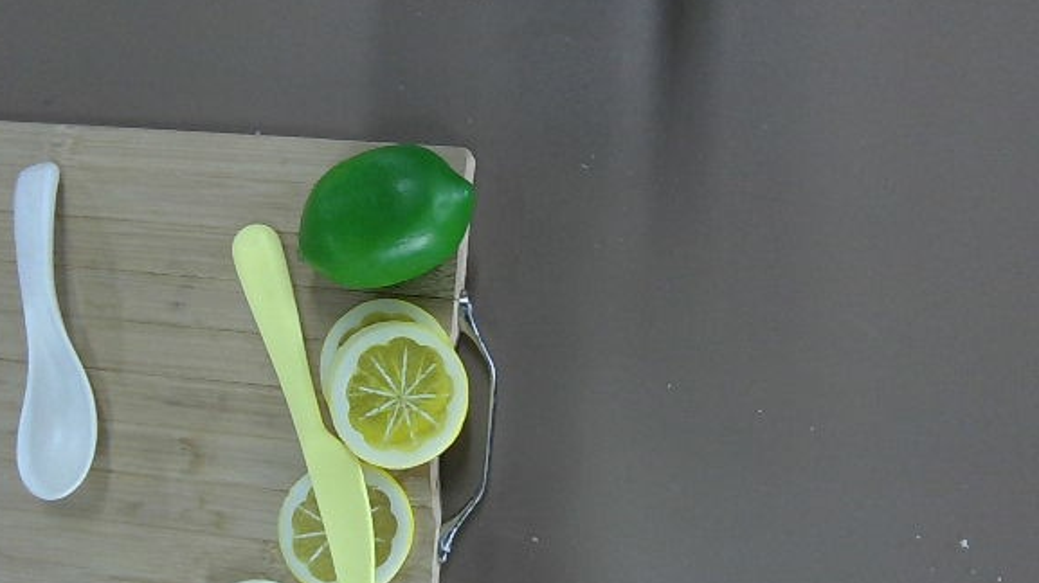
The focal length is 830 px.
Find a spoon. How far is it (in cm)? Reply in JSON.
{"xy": [58, 414], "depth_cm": 36.0}
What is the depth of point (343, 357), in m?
0.34
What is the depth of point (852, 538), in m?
0.35
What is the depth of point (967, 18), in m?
0.34
